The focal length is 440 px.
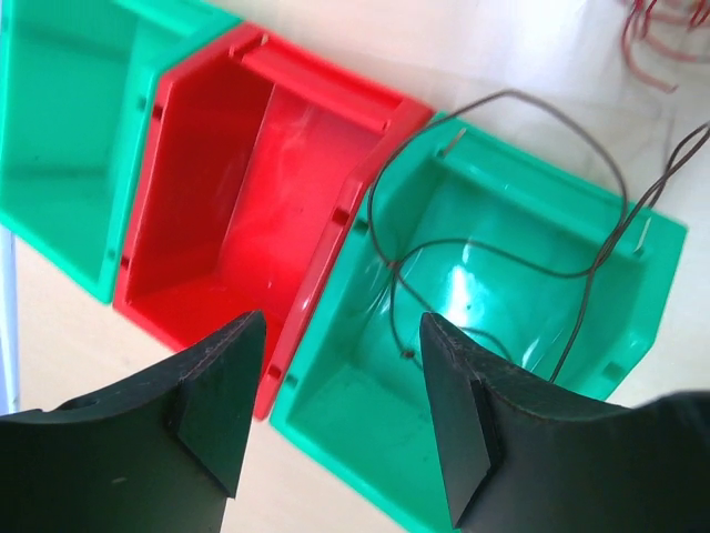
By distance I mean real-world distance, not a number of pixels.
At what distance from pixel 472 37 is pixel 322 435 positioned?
0.222 m

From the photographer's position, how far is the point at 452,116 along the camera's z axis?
0.666ft

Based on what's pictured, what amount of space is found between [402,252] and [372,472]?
0.120 m

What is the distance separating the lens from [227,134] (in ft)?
0.851

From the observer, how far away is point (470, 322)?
0.833 feet

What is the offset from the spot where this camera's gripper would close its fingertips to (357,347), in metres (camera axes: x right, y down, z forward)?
(0.006, 0.033, 0.138)

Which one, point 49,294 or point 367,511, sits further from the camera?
point 49,294

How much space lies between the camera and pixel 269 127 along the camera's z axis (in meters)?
0.277

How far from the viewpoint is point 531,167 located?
0.197m

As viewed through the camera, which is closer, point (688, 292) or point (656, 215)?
point (656, 215)

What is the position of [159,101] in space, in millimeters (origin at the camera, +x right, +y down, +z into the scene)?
(-99, -85, 215)

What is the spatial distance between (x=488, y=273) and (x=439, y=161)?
7.6cm

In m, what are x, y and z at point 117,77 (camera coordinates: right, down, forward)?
(-0.174, -0.141, 0.310)

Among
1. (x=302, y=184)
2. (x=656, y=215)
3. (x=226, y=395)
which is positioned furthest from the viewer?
(x=302, y=184)

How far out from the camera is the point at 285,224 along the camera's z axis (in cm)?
28.9

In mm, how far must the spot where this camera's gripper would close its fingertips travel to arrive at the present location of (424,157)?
88

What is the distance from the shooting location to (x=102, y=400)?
76 millimetres

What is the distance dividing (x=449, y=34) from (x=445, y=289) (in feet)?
0.452

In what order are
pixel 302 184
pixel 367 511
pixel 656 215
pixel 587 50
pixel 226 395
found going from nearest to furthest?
pixel 226 395, pixel 656 215, pixel 587 50, pixel 302 184, pixel 367 511

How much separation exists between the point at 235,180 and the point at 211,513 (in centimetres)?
22.8

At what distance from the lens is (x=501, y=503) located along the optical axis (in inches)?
2.77

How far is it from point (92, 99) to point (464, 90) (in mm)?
258

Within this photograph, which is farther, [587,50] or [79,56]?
[79,56]

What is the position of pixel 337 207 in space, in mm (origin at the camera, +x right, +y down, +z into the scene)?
(-9, -28, 189)

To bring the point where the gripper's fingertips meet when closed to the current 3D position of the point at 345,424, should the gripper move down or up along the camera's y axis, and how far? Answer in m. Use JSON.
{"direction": "down", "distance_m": 0.069}

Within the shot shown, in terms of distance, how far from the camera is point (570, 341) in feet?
0.615

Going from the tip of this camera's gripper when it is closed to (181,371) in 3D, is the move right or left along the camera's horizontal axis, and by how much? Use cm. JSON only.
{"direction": "left", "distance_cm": 3.2}
